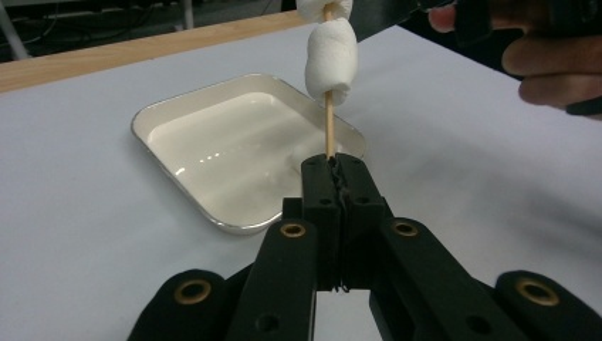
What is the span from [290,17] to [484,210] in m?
0.446

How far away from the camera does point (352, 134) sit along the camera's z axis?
0.898ft

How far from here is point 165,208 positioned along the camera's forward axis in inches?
8.33

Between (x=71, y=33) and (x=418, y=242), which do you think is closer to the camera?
(x=418, y=242)

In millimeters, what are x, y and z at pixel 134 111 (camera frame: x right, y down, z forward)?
(-151, -54, 278)

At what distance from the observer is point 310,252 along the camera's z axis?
0.064m

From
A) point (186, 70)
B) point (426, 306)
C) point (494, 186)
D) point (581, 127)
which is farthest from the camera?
point (581, 127)

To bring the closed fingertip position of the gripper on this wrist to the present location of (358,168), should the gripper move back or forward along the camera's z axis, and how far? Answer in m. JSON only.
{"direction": "back", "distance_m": 0.017}

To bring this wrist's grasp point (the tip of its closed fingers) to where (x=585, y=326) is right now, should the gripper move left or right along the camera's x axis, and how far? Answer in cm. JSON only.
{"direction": "right", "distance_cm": 3.6}

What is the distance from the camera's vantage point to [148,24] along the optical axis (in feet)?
5.711

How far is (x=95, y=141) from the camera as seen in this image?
0.807 feet

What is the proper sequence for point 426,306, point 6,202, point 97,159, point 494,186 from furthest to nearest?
point 494,186 → point 97,159 → point 6,202 → point 426,306

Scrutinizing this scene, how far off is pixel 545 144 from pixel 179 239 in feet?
1.250

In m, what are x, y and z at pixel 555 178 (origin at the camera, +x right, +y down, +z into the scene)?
(0.248, 0.007, 0.297)

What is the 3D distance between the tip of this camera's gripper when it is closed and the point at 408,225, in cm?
4.3

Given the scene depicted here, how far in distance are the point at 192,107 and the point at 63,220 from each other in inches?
5.36

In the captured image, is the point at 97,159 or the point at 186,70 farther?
the point at 186,70

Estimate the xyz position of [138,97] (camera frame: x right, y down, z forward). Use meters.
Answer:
(-0.156, -0.070, 0.293)

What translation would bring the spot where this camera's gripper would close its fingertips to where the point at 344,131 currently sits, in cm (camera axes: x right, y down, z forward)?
(2.9, -4.3, 16.5)

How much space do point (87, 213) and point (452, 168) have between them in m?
0.294

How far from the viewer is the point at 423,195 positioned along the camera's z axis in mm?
255

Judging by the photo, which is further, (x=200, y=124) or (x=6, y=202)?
(x=200, y=124)

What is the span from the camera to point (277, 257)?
2.47 inches

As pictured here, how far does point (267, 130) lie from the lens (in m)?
0.283

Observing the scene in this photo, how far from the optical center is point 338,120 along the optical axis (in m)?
0.281

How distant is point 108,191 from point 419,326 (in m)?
0.225

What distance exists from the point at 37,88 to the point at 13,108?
33mm
